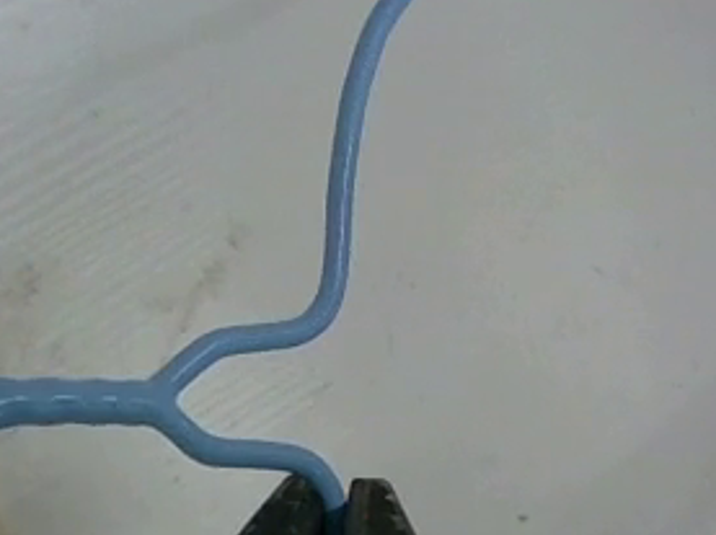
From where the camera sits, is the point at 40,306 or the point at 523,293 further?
the point at 523,293

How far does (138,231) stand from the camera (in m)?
0.296

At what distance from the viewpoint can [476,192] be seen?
1.205 feet

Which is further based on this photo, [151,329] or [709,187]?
[709,187]

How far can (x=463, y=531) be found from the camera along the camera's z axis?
1.208 ft

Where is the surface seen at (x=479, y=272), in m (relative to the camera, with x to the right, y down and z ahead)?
(0.044, 0.003, 0.368)

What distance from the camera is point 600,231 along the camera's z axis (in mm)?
404

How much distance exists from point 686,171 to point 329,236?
0.181m

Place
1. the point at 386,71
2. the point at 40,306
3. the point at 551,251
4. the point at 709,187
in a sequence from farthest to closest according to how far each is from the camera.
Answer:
the point at 709,187, the point at 551,251, the point at 386,71, the point at 40,306

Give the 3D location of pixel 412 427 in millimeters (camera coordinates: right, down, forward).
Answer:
(19, 57, 353)

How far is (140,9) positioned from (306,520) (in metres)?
0.211

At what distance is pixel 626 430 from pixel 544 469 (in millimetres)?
48

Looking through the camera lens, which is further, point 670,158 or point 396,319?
point 670,158

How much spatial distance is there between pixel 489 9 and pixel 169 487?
0.652 feet

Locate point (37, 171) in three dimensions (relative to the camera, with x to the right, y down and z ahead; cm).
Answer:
(-8.6, -2.5, 28.0)

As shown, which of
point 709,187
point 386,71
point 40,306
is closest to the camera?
point 40,306

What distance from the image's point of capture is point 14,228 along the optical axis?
0.276 m

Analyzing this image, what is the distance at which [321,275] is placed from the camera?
33.1 centimetres

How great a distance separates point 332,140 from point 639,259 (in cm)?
15.5

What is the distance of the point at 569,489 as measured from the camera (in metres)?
0.399

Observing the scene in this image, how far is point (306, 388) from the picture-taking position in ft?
1.078

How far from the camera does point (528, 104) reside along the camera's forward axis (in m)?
0.380
